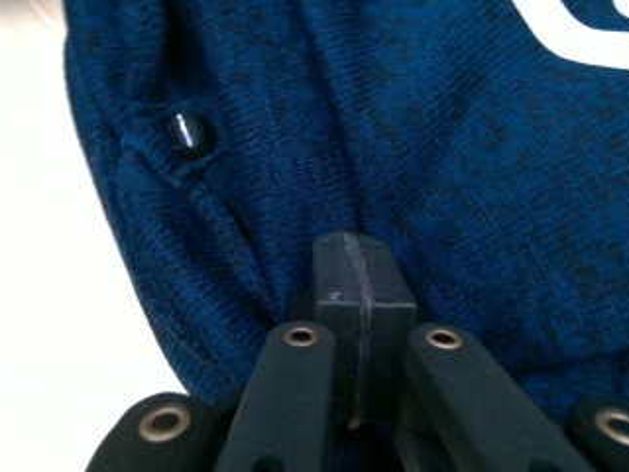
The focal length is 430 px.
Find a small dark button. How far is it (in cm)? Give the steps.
Location: (189, 130)
Edge pixels: (174, 141), (212, 125)
Size in pixels = √((212 − 174)² + (141 − 125)²) = 41 px
Physical size ≈ 1.2 cm
Depth = focal length × physical size / size in pixels = 430 × 1.2 / 41 = 12.6 cm
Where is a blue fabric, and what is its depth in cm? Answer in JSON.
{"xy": [523, 162], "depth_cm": 10.2}
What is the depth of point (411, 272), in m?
0.105
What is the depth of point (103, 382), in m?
0.117
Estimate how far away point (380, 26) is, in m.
0.131
